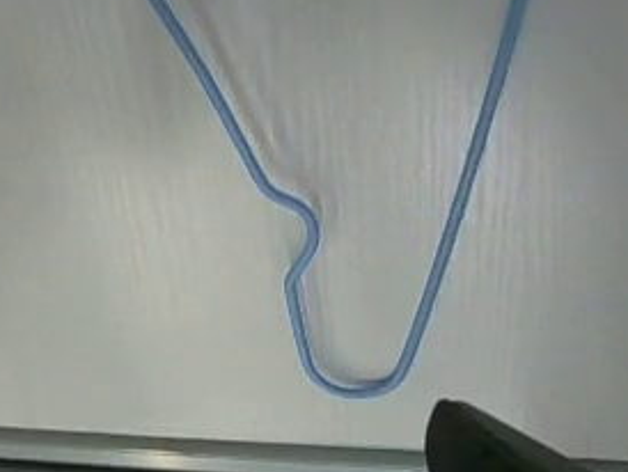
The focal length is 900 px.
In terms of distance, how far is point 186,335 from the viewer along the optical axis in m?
0.32

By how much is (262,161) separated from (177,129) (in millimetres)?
29

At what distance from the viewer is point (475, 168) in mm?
278

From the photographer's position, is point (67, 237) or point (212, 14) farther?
point (67, 237)

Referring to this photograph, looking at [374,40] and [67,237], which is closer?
[374,40]

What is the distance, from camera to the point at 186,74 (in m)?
0.28

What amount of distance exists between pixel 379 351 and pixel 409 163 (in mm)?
69

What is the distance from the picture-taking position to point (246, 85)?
0.28 metres

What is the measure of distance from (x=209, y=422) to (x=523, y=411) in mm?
114

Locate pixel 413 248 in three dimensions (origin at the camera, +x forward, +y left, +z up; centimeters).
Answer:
(29.3, -3.1, -0.4)

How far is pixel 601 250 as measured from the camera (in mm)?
284

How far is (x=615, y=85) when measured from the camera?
26.3 cm

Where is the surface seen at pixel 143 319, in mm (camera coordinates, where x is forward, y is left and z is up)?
(322, 62, -30)

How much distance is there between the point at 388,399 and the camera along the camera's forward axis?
1.053 feet

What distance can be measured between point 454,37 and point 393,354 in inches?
4.26

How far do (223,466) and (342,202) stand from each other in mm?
124

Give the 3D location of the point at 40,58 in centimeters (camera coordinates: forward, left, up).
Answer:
(28.4, 8.8, 5.7)

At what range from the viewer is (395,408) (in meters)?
0.32

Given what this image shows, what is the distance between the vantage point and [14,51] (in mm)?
284

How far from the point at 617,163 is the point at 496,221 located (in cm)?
3.7
